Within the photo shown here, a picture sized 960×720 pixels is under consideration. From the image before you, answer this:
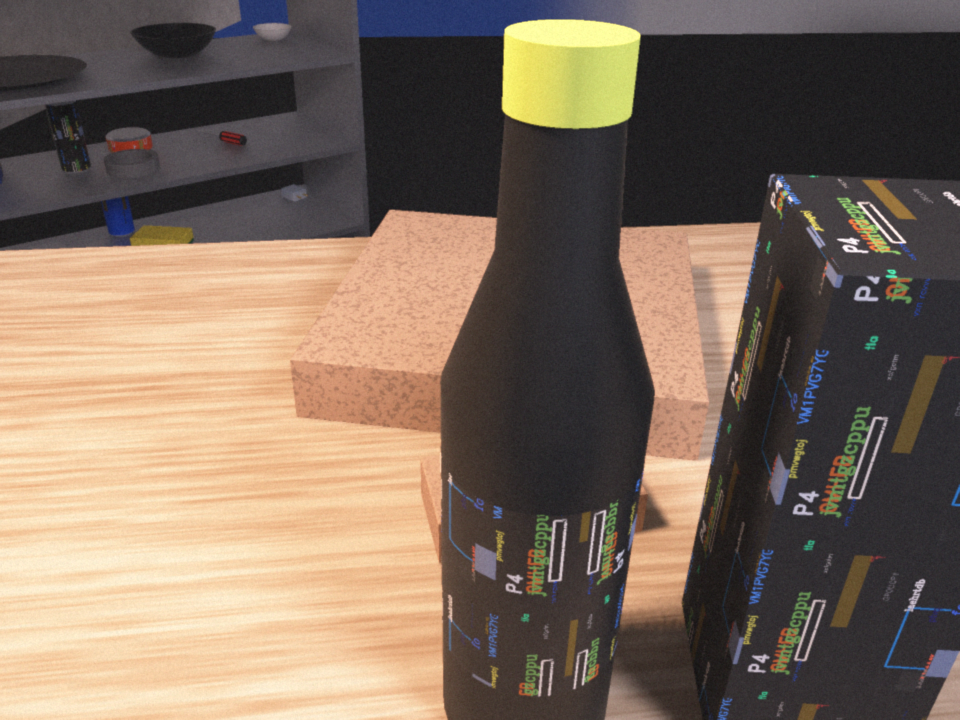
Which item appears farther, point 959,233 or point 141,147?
point 141,147

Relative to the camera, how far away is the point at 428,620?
33.7 centimetres

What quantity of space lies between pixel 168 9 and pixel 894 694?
14.862ft

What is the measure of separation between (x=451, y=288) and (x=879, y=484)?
0.32m

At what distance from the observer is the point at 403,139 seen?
3.02m

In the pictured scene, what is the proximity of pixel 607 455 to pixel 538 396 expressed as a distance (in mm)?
26

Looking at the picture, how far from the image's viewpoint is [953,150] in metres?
3.02

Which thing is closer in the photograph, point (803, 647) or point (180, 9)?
point (803, 647)

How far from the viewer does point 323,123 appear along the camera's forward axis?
1.88m

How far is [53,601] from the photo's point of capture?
342 mm

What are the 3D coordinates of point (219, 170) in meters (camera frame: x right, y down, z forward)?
(-0.503, -0.366, 1.620)

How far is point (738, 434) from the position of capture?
27.1 centimetres

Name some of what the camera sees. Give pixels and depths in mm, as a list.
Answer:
- bottle (546, 397): 208 mm

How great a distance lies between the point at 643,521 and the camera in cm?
37.8

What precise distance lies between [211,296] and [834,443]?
45.0 centimetres

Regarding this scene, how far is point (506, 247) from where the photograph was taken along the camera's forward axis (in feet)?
0.67

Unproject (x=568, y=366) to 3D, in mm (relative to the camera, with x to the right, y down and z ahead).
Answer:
(22, 2, 206)

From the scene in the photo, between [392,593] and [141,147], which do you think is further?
[141,147]
